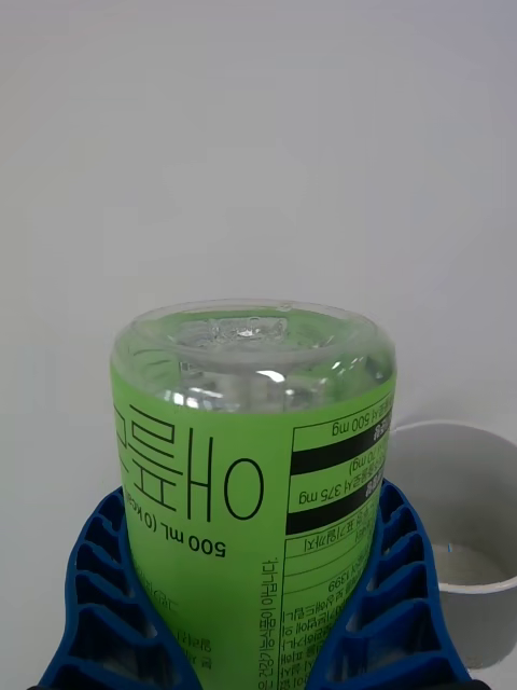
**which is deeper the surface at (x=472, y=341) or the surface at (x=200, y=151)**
The surface at (x=472, y=341)

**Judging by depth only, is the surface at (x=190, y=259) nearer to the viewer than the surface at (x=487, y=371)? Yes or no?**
Yes

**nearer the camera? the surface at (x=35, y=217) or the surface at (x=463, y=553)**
The surface at (x=35, y=217)

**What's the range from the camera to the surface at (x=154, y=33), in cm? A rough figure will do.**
42 cm

